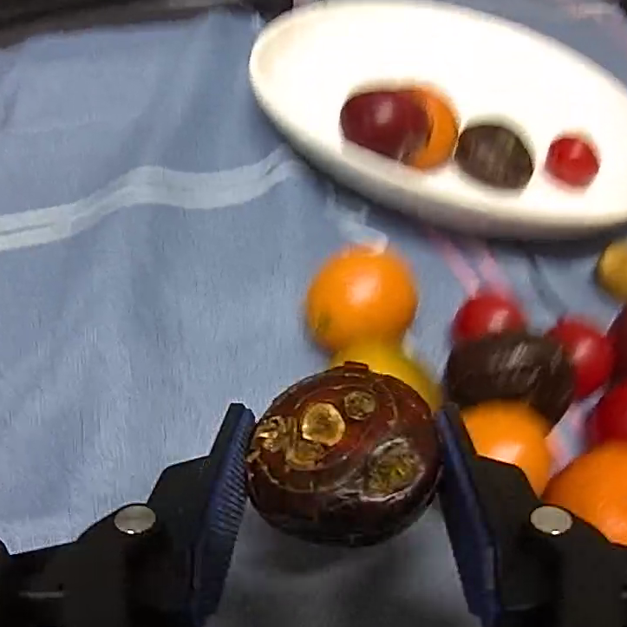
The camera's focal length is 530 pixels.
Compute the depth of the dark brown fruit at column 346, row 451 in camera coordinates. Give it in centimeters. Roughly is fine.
It's roughly 10 cm from the lens.
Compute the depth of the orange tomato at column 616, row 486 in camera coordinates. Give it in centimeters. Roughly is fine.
It's roughly 13 cm from the lens.
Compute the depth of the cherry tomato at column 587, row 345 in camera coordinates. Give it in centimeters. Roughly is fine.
It's roughly 18 cm from the lens.
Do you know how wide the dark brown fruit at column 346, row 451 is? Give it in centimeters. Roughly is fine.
About 4 cm, judging by the image.
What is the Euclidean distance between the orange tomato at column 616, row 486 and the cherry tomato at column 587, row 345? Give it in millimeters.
Approximately 61 mm.
